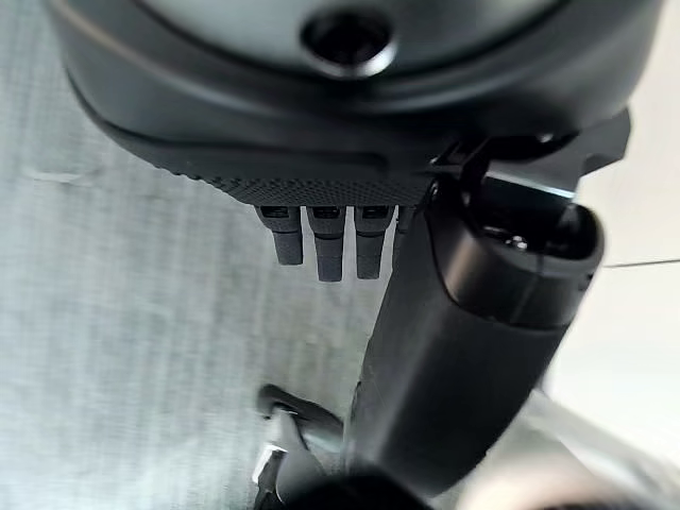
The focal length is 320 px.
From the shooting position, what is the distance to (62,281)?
601 mm

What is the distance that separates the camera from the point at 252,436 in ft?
1.99

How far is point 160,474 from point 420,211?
0.77m

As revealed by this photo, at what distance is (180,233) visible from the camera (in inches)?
23.82

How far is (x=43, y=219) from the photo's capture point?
0.60 metres

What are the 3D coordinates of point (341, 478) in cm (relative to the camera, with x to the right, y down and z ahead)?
(-0.4, 7.1, 10.8)

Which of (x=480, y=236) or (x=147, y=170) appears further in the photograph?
(x=147, y=170)

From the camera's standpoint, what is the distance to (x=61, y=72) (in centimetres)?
60.0

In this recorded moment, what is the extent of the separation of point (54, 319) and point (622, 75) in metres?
0.83

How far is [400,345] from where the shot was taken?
72 millimetres

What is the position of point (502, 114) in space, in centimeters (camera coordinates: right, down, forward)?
(2.3, -2.3, 5.0)

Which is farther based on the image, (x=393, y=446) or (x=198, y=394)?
(x=198, y=394)

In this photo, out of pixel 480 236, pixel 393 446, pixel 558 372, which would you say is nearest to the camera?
pixel 480 236

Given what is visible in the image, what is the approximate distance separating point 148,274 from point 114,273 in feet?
0.21

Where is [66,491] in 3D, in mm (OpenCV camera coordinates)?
(-548, 427, 600)

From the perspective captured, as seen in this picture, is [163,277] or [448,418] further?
[163,277]

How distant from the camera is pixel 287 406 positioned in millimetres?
607

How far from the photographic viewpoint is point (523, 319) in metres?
0.06

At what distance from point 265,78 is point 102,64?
23 millimetres

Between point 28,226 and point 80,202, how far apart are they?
0.359ft

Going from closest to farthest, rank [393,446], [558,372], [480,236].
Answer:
[480,236], [393,446], [558,372]

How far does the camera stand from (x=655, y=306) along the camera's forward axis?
414 millimetres

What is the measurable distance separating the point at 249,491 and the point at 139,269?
0.46m
